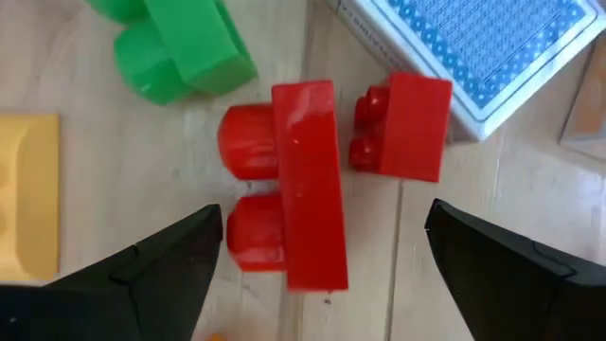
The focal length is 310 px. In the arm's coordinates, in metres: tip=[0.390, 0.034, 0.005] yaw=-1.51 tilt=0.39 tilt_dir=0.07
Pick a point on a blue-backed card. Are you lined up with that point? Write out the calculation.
Blue-backed card: at (483, 52)
Going straight down, the gripper lands at: (331, 219)
Offset right in the image ≈ 0.052 m
Offset up in the image ≈ 0.058 m
Image right, in the arm's axes = (cos(yaw), sin(yaw)) = (cos(-1.51), sin(-1.51)) = (0.061, -0.998)
Image up, in the arm's axes = (-sin(yaw), cos(yaw)) = (0.998, 0.061)
Move = offset right × image right + offset up × image up = 0.052 × (0.061, -0.998) + 0.058 × (0.998, 0.061) = (0.061, -0.048) m
New position = tip + move = (0.390, 0.034) + (0.061, -0.048) = (0.451, -0.014) m
Length of the move = √(0.061² + (-0.048)²) = 0.078 m
Lined up (within 0.02 m)? 0.078 ≥ 0.02, so no
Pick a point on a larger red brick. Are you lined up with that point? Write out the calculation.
Larger red brick: at (288, 197)
Going straight down, the gripper lands at: (331, 219)
Offset right in the image ≈ -0.014 m
Offset up in the image ≈ 0.009 m
Image right, in the arm's axes = (cos(yaw), sin(yaw)) = (cos(-1.51), sin(-1.51)) = (0.061, -0.998)
Image up, in the arm's axes = (-sin(yaw), cos(yaw)) = (0.998, 0.061)
Move = offset right × image right + offset up × image up = -0.014 × (0.061, -0.998) + 0.009 × (0.998, 0.061) = (0.008, 0.015) m
New position = tip + move = (0.390, 0.034) + (0.008, 0.015) = (0.398, 0.049) m
Length of the move = √(0.008² + 0.015²) = 0.017 m
Lined up (within 0.02 m)? 0.017 < 0.02, so yes
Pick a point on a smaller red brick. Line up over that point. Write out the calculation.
Smaller red brick: at (402, 127)
Going straight down, the gripper lands at: (331, 219)
Offset right in the image ≈ 0.020 m
Offset up in the image ≈ 0.030 m
Image right, in the arm's axes = (cos(yaw), sin(yaw)) = (cos(-1.51), sin(-1.51)) = (0.061, -0.998)
Image up, in the arm's axes = (-sin(yaw), cos(yaw)) = (0.998, 0.061)
Move = offset right × image right + offset up × image up = 0.020 × (0.061, -0.998) + 0.030 × (0.998, 0.061) = (0.031, -0.018) m
New position = tip + move = (0.390, 0.034) + (0.031, -0.018) = (0.421, 0.016) m
Length of the move = √(0.031² + (-0.018)²) = 0.036 m
Lined up before the move (within 0.02 m)? 0.036 ≥ 0.02, so no
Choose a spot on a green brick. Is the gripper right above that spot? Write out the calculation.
Green brick: at (180, 47)
Going straight down, the gripper lands at: (331, 219)
Offset right in the image ≈ -0.047 m
Offset up in the image ≈ 0.052 m
Image right, in the arm's axes = (cos(yaw), sin(yaw)) = (cos(-1.51), sin(-1.51)) = (0.061, -0.998)
Image up, in the arm's axes = (-sin(yaw), cos(yaw)) = (0.998, 0.061)
Move = offset right × image right + offset up × image up = -0.047 × (0.061, -0.998) + 0.052 × (0.998, 0.061) = (0.049, 0.050) m
New position = tip + move = (0.390, 0.034) + (0.049, 0.050) = (0.439, 0.084) m
Length of the move = √(0.049² + 0.050²) = 0.070 m
Lined up (within 0.02 m)? 0.070 ≥ 0.02, so no
